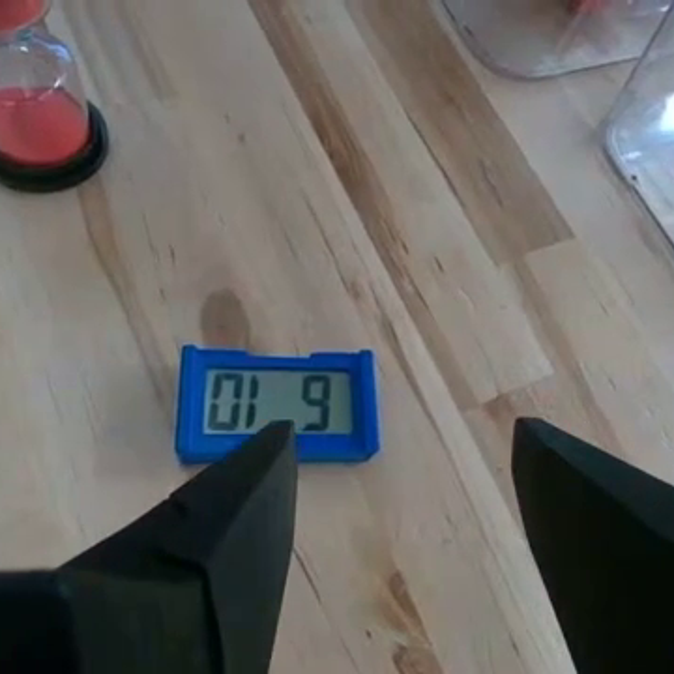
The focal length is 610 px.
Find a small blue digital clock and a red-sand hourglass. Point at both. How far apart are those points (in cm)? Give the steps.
Small blue digital clock: pixel (278, 405), depth ≈ 19.2 cm
Red-sand hourglass: pixel (29, 113), depth ≈ 19.8 cm
Difference across the image ≈ 12.7 cm
Depth difference = 19.8 - 19.2 = 0.6 cm
Straight-line distance = √(difference across the image² + depth difference²) = √(12.7² + 0.6²) = 12.7 cm
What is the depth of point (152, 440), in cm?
19.2
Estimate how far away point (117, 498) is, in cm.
18.3
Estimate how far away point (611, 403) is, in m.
0.231
